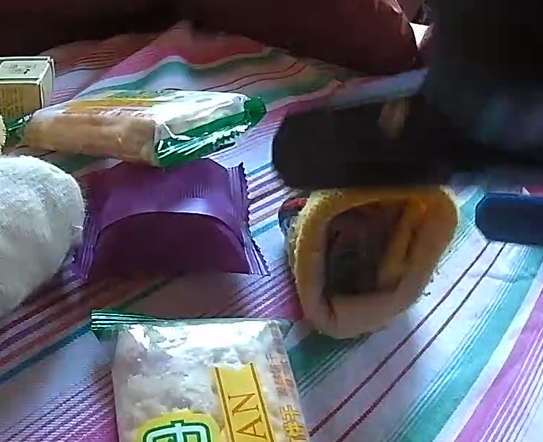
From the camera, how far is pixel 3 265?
10.5 centimetres

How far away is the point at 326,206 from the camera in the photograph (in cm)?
12.5

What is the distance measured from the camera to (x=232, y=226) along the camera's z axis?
5.66 inches

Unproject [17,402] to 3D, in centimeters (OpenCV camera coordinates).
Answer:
(-7.2, 5.0, 10.4)

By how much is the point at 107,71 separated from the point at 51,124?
4.35 inches

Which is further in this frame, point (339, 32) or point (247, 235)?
point (339, 32)

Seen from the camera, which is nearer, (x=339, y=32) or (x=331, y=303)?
(x=331, y=303)

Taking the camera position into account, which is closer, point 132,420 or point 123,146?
point 132,420

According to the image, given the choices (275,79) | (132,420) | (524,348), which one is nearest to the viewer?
(132,420)

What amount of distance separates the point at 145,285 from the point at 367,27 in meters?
0.26

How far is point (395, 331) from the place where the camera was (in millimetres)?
159

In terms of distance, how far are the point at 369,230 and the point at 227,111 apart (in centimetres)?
6.9

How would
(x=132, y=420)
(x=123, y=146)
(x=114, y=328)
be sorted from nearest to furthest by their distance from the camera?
(x=132, y=420) → (x=114, y=328) → (x=123, y=146)

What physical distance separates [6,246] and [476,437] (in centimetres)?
16.3

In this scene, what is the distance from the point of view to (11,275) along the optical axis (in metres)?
0.11

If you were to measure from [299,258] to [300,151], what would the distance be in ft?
0.17

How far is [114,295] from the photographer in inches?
5.52

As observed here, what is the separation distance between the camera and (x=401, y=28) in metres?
0.32

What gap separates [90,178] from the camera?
18.2 cm

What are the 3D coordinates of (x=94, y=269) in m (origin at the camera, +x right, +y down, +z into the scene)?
(-0.058, 0.015, 0.139)

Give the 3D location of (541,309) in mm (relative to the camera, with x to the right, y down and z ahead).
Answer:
(137, 32, 192)

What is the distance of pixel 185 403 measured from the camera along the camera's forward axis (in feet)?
0.33

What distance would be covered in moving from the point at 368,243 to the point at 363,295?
17mm
